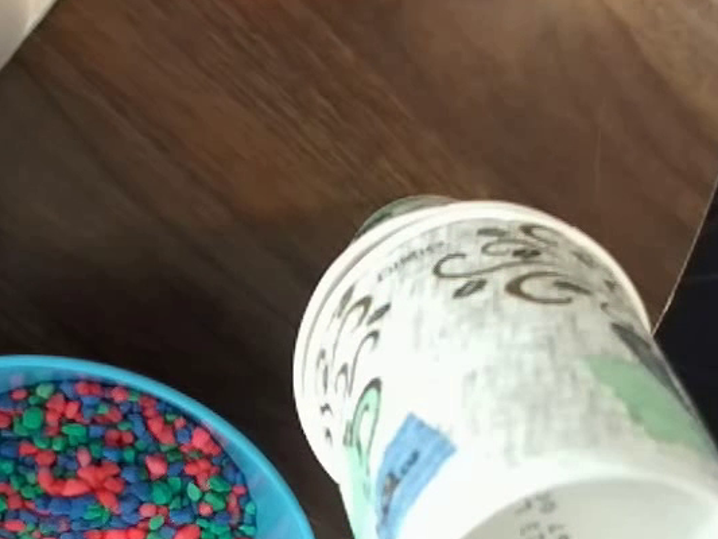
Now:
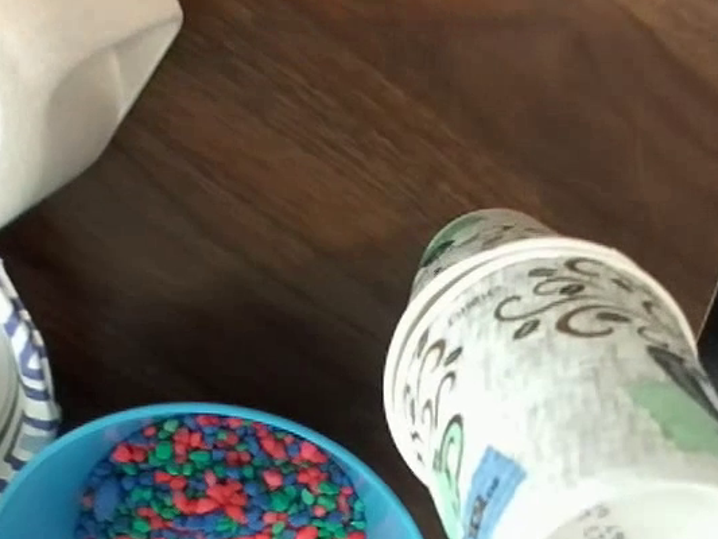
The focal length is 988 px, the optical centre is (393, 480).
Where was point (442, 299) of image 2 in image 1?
[373, 253]
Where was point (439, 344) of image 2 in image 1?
[364, 301]
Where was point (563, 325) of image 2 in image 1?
[514, 288]
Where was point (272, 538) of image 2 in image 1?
[148, 534]
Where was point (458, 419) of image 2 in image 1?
[377, 383]
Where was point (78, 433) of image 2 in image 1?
out of view
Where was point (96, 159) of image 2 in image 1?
out of view
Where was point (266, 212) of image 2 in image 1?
[183, 164]
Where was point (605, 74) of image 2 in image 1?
[572, 66]
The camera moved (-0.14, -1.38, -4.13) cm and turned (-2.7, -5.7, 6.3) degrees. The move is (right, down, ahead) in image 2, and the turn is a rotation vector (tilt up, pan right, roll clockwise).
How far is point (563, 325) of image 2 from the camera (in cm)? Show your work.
Match in image 1: (514, 288)
Lens distortion: small
With the camera's turn undone = (514, 288) rotated by (2.7, 5.7, -6.3) degrees = (592, 218)
Parallax in y = 218 - 325 = -107 px
Pixels from centre = 218 - 480 = -262 px
Depth = (focal length * move down - pixels from centre * move ahead) / parallax = (988 * (-1.38) - (-262) * (-4.13)) / (-107) = (-1363.44 - 1082.06) / (-107) = -2445.5 / (-107) = 22.9 cm
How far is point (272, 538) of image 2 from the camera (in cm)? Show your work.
Match in image 1: (148, 534)
Lens distortion: small
With the camera's turn undone = (148, 534) rotated by (2.7, 5.7, -6.3) degrees = (255, 508)
Parallax in y = 508 - 538 = -30 px
Pixels from centre = 508 - 480 = 28 px
Depth = (focal length * move down - pixels from centre * move ahead) / parallax = (988 * (-1.38) - 28 * (-4.13)) / (-30) = (-1363.44 - (-115.64)) / (-30) = -1247.8 / (-30) = 41.6 cm
